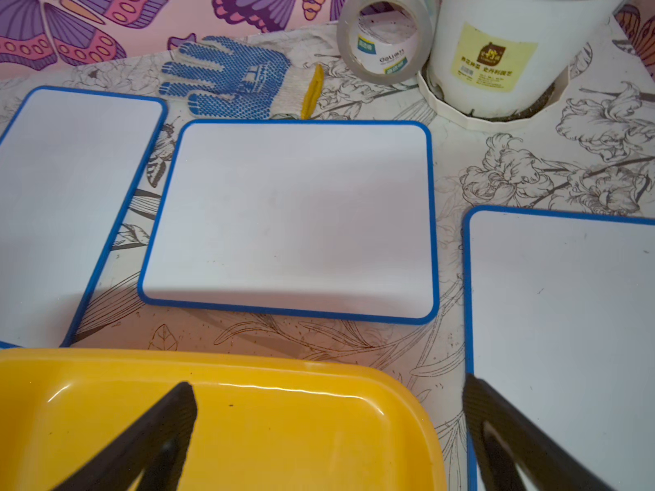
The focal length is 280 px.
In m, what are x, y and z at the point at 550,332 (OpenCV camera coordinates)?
(0.197, 0.071, 0.242)

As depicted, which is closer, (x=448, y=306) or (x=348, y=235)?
(x=448, y=306)

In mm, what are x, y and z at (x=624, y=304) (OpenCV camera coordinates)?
(264, 48, 243)

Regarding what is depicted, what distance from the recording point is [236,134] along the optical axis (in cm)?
33.6

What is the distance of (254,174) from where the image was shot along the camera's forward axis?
31.7 centimetres

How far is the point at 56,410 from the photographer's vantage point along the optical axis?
25.6 centimetres

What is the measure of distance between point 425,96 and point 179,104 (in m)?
0.312

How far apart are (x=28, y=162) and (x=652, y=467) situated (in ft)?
2.269

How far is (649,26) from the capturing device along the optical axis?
34.9 centimetres

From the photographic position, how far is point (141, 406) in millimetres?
253

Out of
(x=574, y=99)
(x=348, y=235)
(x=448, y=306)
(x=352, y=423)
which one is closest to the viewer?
(x=352, y=423)

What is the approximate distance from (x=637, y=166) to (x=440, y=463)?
34.3 centimetres

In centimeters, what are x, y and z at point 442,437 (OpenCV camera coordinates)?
(9.5, 14.7, 22.9)

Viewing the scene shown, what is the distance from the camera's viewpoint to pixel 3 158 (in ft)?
1.168

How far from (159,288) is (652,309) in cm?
46.1

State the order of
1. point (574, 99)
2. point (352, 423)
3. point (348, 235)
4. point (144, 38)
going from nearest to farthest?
point (352, 423)
point (348, 235)
point (574, 99)
point (144, 38)

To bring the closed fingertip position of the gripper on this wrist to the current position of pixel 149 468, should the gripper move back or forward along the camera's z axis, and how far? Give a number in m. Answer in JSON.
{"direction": "back", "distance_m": 0.020}

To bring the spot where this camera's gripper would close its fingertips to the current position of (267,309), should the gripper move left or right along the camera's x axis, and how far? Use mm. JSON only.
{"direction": "left", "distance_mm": 59}

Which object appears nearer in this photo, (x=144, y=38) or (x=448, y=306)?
(x=448, y=306)

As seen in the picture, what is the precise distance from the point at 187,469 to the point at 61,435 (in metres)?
0.122

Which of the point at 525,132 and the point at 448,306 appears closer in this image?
the point at 448,306

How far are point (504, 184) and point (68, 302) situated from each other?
47.2cm

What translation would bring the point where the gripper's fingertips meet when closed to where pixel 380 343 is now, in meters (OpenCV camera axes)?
(0.047, 0.035, 0.158)

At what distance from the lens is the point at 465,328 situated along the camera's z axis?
0.250 m

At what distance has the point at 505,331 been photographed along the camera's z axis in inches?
9.65

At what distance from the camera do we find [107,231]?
31.3 centimetres

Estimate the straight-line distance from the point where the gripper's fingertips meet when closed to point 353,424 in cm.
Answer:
16.7
